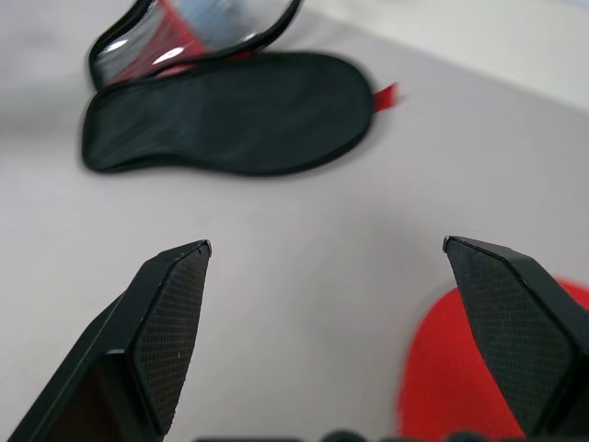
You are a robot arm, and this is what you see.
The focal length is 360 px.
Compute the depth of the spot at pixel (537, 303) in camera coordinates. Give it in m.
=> 0.07 m
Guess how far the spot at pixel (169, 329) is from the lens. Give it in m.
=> 0.07 m
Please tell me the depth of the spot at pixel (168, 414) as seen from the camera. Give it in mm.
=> 72 mm
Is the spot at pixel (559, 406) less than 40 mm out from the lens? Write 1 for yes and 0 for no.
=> 0
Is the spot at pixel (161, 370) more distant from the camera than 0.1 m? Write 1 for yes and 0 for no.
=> 0
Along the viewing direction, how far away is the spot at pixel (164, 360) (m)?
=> 0.07 m
